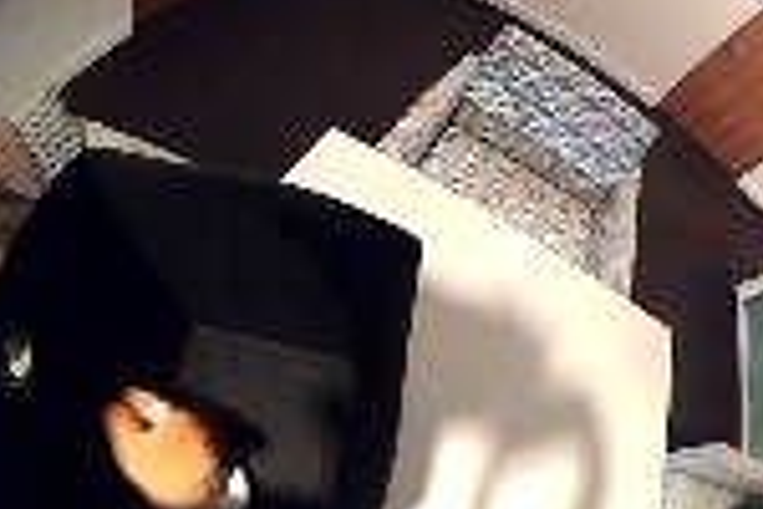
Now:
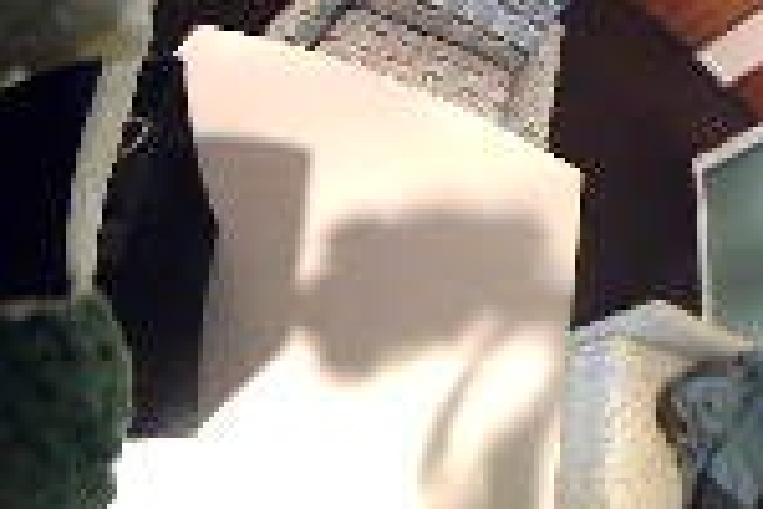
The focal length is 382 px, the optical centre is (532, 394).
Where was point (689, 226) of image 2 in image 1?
[731, 355]
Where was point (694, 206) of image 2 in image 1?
[735, 334]
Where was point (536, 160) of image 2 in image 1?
[635, 321]
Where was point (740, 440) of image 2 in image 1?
out of view
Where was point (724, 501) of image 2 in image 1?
out of view
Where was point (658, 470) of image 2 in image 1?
out of view
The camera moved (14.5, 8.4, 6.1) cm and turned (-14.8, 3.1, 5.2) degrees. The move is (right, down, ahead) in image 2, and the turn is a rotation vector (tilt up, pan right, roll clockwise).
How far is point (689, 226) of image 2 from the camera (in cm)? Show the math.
Match in image 1: (731, 355)
Lens distortion: too large to triangulate
Depth by eye ≈ 231.7 cm
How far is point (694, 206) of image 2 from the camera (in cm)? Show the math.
Match in image 1: (735, 334)
Lens distortion: too large to triangulate
Depth by eye ≈ 240.4 cm
